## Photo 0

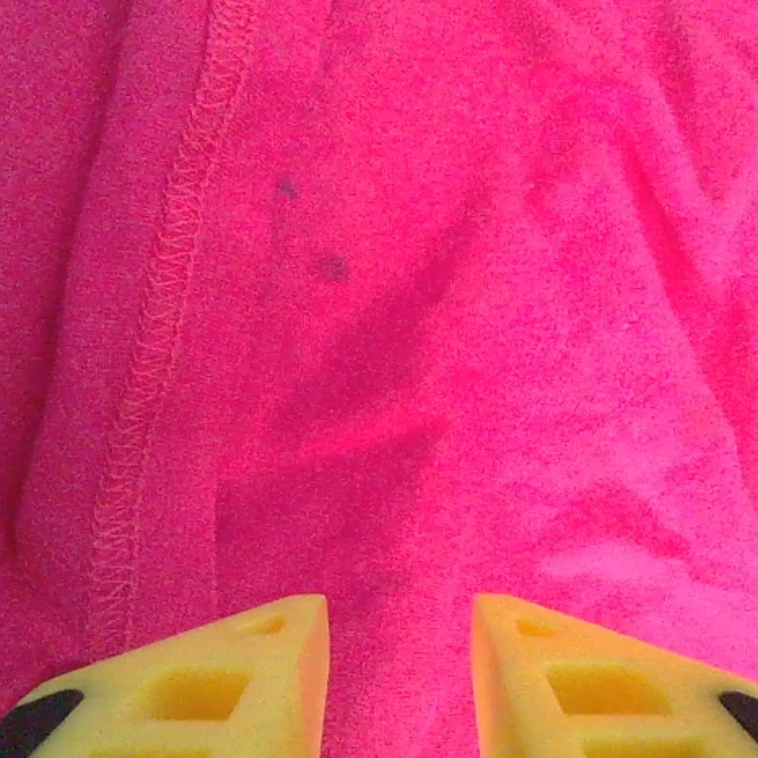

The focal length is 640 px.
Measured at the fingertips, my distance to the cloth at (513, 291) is 3.3 inches.
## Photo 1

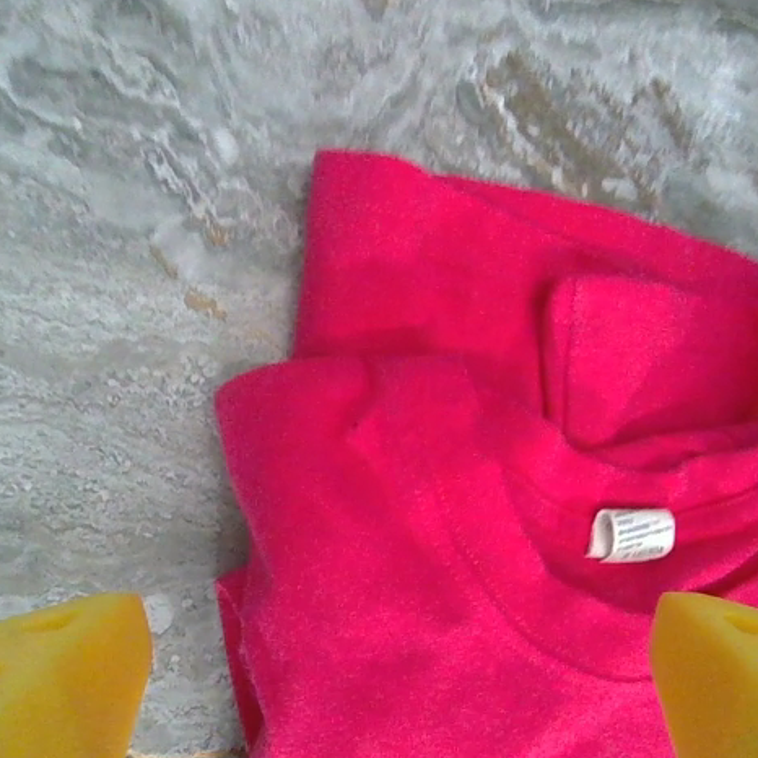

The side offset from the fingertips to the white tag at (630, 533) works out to 2.8 inches right.
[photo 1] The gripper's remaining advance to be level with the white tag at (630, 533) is 3.5 inches.
